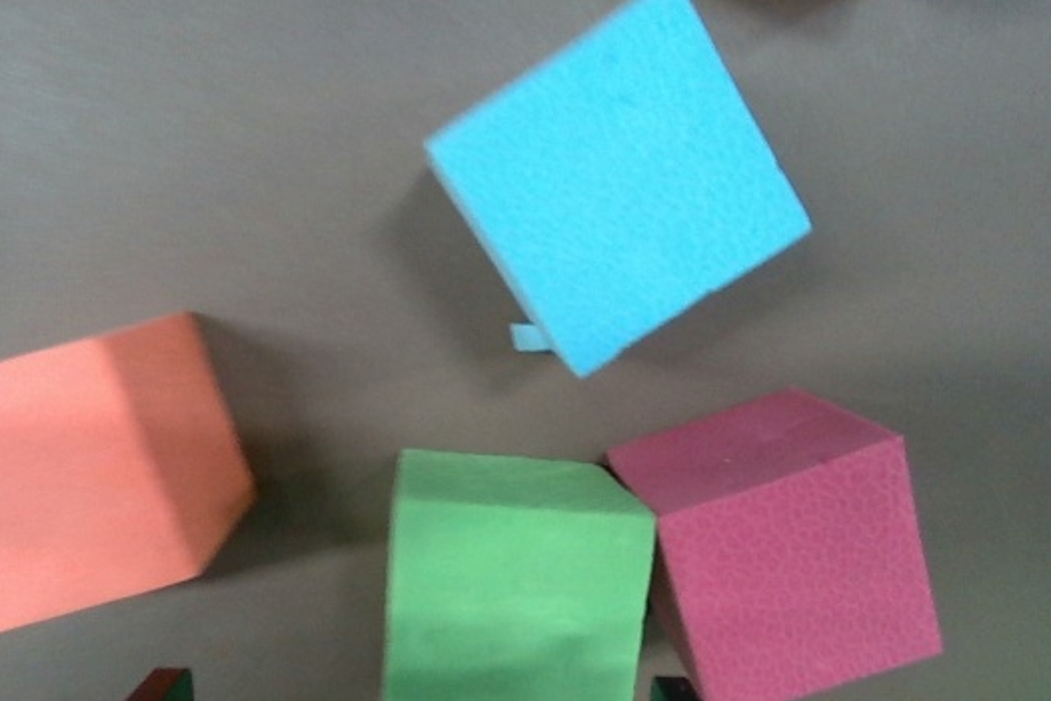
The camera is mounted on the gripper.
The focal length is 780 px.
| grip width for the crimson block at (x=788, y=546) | 5.9 cm. |
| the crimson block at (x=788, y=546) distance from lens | 17.9 cm. |
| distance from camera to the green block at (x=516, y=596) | 17.7 cm. |
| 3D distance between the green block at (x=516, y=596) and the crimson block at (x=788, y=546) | 6.4 cm. |
